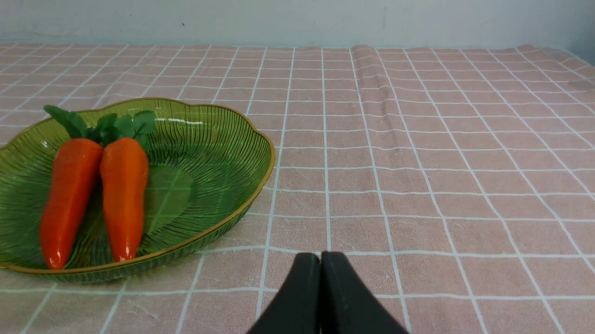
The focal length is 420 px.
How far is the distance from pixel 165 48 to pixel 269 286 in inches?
21.78

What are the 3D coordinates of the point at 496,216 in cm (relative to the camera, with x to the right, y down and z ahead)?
(15.7, 3.5, 35.0)

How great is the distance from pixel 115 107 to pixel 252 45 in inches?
13.56

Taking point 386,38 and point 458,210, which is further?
point 386,38

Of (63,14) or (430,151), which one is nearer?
(430,151)

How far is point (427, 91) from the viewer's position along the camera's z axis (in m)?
0.556

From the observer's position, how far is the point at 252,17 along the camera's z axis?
69.1 centimetres

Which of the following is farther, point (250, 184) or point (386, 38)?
point (386, 38)

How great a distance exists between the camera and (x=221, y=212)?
0.350 metres

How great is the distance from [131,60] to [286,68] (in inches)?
9.72

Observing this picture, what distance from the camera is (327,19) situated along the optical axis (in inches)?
27.04

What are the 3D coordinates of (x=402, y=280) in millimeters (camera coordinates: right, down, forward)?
(67, 74, 294)

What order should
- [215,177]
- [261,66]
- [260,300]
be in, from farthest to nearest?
[261,66] > [215,177] > [260,300]

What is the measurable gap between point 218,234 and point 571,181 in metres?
0.319

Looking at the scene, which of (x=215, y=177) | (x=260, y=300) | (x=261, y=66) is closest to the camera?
(x=260, y=300)

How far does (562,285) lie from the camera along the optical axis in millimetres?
290

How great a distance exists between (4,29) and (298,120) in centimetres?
59.3

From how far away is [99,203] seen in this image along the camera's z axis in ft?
1.166

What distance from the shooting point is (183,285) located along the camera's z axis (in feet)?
0.945

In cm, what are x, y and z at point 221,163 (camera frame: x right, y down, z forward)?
(-8.3, -1.1, 40.8)

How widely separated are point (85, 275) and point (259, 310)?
108 millimetres

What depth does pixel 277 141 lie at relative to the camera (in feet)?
1.499

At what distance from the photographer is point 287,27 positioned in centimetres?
69.7
